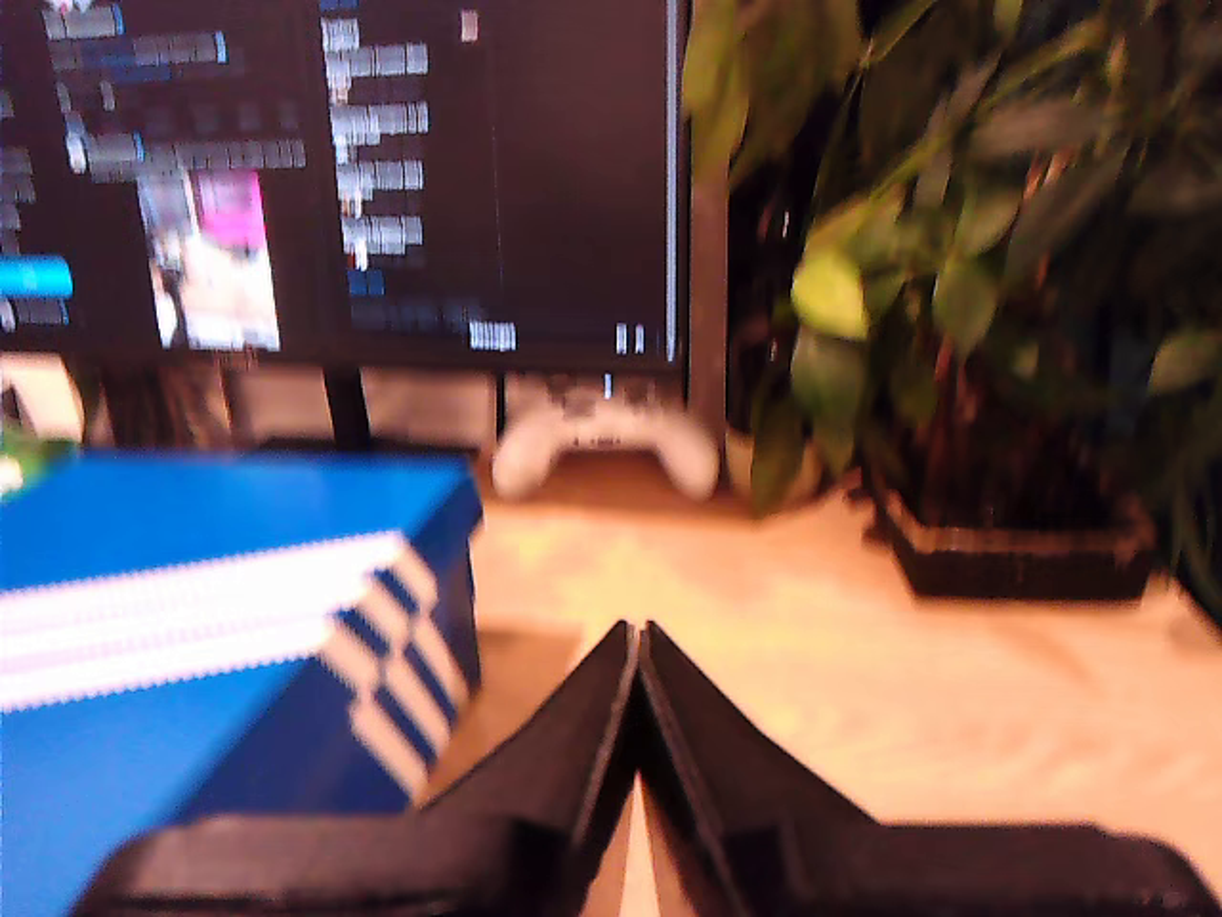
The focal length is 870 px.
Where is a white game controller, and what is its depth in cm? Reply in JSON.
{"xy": [604, 421], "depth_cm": 60.5}
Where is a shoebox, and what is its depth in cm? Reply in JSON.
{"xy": [193, 633], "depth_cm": 26.4}
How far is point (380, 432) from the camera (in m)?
0.686
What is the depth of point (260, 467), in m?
0.382
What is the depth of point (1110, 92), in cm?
36.0
